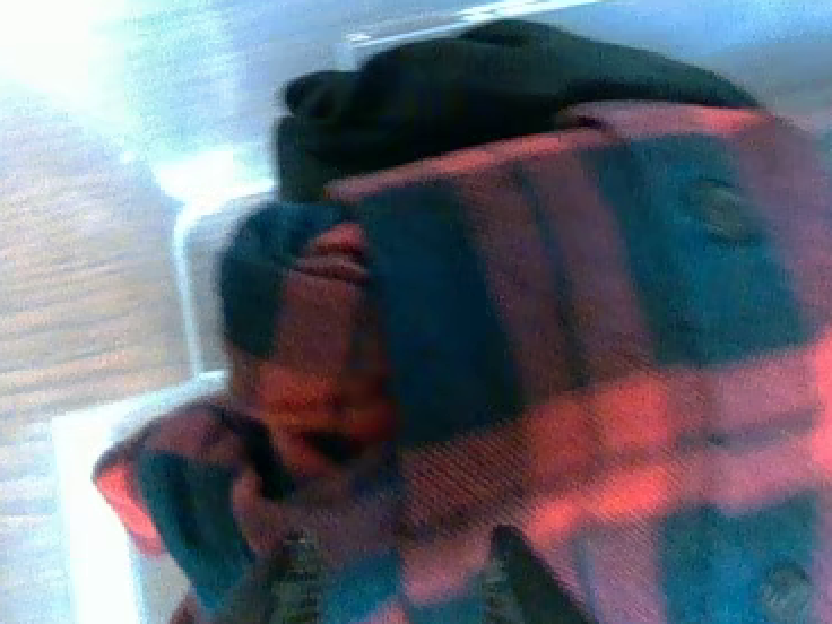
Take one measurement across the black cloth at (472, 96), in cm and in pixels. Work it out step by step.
Physical size: about 10.0 cm
Edge pixels: (276, 138), (661, 56)
Apparent size = sqrt((661 - 276)^2 + (138 - 56)^2) = 394 px
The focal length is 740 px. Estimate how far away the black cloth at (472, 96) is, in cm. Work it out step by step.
Distance from the camera = focal length * physical size / apparent size = 740 * 10.0 / 394 = 18.8 cm
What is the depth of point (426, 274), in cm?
13.1
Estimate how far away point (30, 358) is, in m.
0.28
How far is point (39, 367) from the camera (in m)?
0.28
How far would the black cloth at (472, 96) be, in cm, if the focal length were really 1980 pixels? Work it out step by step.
Distance from the camera = focal length * physical size / apparent size = 1980 * 10.0 / 394 = 50.3 cm
